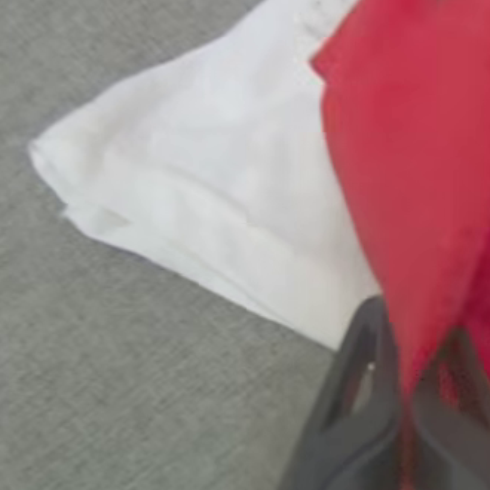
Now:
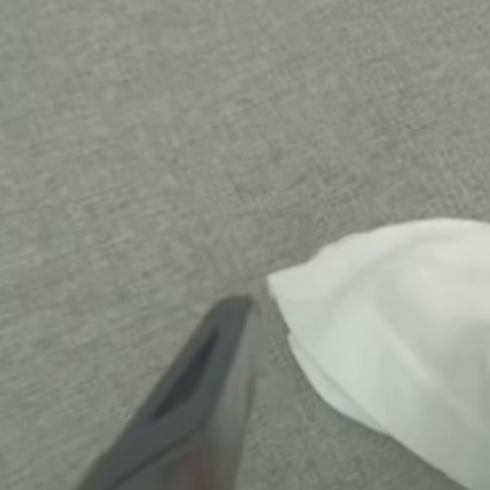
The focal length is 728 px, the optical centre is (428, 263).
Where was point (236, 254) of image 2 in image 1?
out of view
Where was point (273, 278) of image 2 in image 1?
[23, 198]
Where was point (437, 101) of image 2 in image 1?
[181, 8]
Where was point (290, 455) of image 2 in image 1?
[63, 354]
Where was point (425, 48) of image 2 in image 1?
out of view
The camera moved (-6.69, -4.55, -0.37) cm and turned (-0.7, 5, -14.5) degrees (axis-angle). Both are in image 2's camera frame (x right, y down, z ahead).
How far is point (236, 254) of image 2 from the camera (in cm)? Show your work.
Match in image 1: out of view, so can't triangulate
Estimated depth ≈ 17.0 cm
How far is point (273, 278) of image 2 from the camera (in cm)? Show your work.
Match in image 1: (23, 198)
Lens distortion: small
With the camera's turn undone = (23, 198) rotated by (0.7, -5, 14.5) degrees = (-32, 72)
Parallax in x = -32 - 273 = -305 px
Pixels from centre = -32 - 428 = -460 px
Depth = (focal length × move right - pixels from centre × move ahead) / parallax = (728 × (-6.69) - (-460) × (-0.37)) / (-305) = (-4870.32 - 170.2) / (-305) = -5040.52 / (-305) = 16.5 cm
